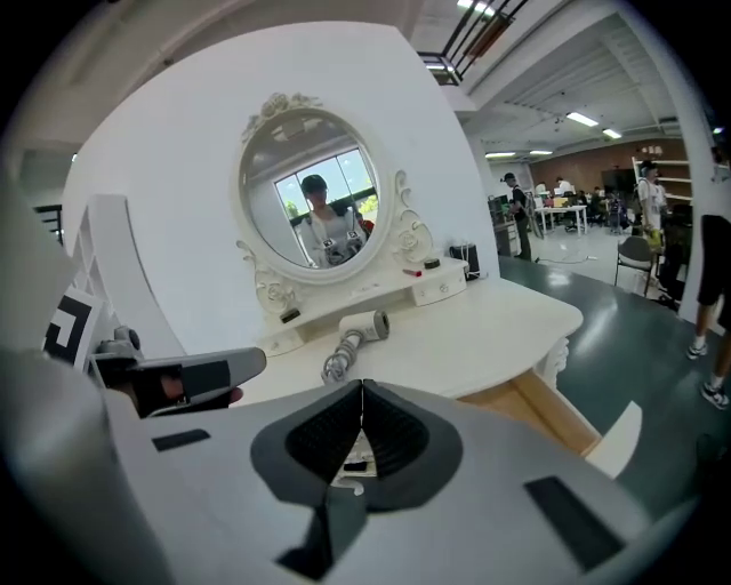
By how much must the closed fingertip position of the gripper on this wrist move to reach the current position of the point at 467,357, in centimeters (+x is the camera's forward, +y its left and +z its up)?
(16.9, -19.4, -5.4)

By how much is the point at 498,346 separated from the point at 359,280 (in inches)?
17.31

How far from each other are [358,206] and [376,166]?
0.463 ft

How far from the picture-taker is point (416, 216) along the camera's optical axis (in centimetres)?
51.6

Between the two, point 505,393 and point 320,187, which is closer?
point 505,393

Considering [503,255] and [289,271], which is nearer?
[289,271]

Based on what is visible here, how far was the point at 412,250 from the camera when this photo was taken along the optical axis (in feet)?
1.80

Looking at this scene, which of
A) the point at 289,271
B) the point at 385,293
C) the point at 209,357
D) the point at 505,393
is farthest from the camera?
the point at 289,271

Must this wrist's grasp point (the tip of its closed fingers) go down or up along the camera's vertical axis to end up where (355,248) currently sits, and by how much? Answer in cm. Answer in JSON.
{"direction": "up", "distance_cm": 22.1}

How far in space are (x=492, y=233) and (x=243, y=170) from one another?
96.1 centimetres

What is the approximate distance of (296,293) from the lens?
0.59 m

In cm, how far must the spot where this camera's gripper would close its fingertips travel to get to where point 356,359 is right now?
29.7

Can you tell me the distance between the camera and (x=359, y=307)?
60.9 cm

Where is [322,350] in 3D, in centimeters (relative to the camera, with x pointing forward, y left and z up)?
(48.1, 11.9, -15.3)

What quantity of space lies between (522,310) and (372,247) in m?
0.44

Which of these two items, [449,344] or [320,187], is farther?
[320,187]

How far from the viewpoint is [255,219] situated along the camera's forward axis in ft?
1.70

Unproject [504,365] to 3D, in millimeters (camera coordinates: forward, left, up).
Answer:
(226, -229, -110)

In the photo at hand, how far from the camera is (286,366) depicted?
46.2cm

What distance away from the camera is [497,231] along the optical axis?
2553 mm

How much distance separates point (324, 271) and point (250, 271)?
28.2cm

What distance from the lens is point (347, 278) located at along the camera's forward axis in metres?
0.58

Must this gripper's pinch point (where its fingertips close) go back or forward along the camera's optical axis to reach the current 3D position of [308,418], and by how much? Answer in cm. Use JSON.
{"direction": "back", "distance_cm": 4.8}

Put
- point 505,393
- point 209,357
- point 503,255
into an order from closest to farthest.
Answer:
point 209,357
point 505,393
point 503,255

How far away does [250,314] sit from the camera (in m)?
0.61

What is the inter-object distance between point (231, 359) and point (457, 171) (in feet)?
2.55

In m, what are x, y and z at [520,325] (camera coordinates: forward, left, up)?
(0.277, -0.317, -0.056)
